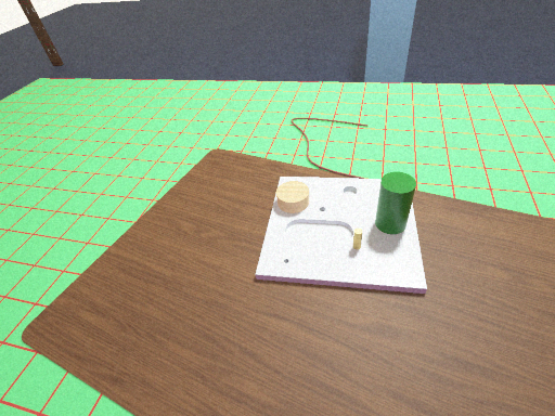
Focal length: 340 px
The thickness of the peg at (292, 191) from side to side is 46 mm.
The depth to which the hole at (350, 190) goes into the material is 8 mm.
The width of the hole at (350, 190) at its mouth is 20 mm.
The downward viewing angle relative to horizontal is 43 degrees.
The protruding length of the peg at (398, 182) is 68 mm.
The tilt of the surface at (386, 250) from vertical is 90 degrees.
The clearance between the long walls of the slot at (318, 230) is 39 mm.
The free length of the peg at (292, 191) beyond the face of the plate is 20 mm.
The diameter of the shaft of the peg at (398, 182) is 39 mm.
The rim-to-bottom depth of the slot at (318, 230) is 7 mm.
